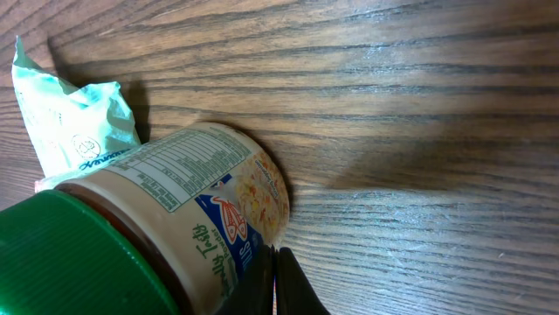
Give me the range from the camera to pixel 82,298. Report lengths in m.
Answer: About 0.061 meters from the camera.
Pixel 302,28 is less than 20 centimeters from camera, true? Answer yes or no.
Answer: Yes.
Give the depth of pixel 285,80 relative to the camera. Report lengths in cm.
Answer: It's roughly 9.9 centimeters from the lens.
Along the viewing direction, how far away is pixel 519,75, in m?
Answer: 0.069 meters from the camera.
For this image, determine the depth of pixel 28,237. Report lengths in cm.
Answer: Close to 6.4 centimeters.
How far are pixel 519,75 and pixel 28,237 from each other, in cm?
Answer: approx 12.2 centimeters
